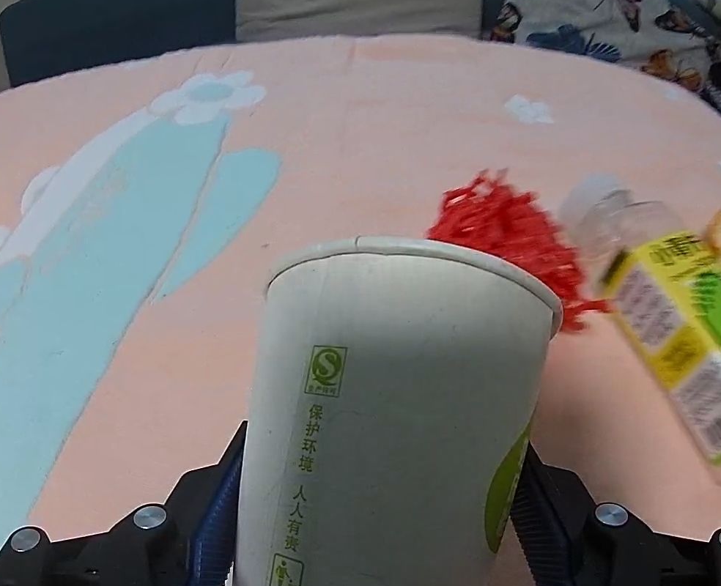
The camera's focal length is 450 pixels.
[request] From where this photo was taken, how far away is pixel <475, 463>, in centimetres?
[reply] I'd estimate 7 cm.
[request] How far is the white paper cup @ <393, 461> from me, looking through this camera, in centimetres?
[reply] Maybe 7 cm.
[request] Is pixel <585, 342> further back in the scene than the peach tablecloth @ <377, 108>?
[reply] No.
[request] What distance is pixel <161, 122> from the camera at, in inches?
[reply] About 12 in.
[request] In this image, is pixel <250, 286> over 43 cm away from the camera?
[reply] No.
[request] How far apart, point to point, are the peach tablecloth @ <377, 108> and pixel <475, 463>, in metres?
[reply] 0.29 m or so.
